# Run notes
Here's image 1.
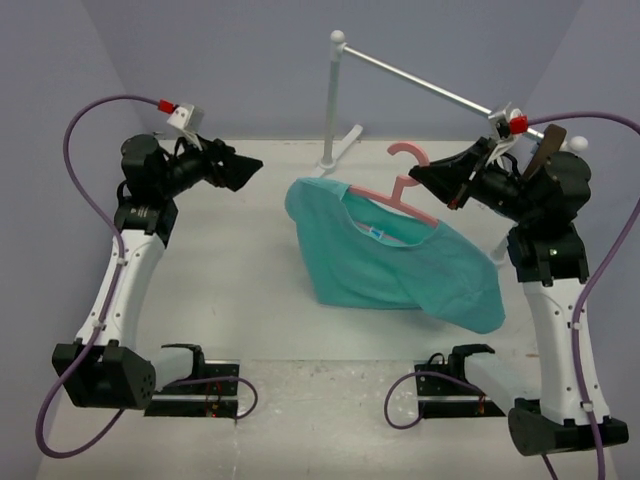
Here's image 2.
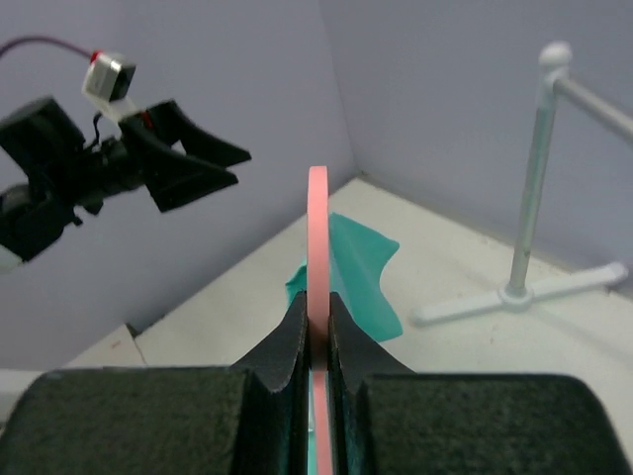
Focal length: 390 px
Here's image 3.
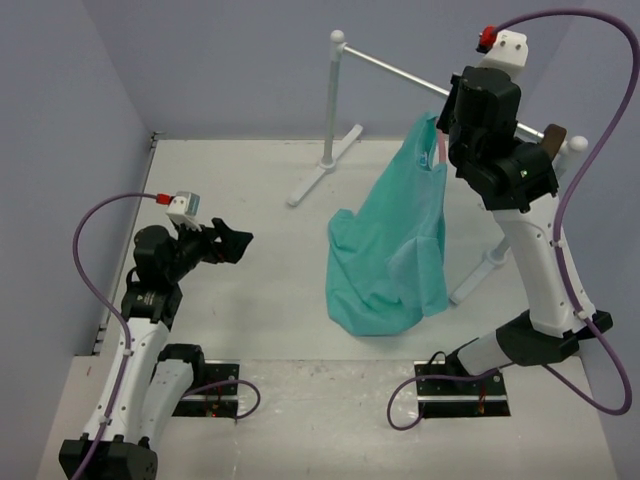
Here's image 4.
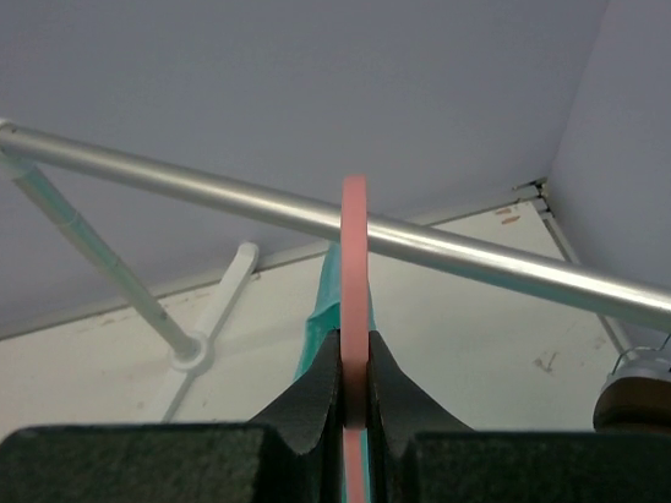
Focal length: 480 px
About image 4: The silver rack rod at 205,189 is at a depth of 27.2 cm.
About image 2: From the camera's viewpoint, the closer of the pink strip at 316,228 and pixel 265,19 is the pink strip at 316,228.
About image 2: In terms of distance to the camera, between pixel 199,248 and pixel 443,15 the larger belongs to pixel 199,248.
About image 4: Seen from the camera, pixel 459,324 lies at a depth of 66.3 cm.
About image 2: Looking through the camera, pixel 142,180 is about 39.6 cm away.
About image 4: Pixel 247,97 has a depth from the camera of 56.4 cm.
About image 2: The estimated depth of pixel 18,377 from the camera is 52.8 cm.
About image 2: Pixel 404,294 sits 78.0 cm from the camera.
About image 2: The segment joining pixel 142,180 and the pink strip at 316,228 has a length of 33.7 cm.
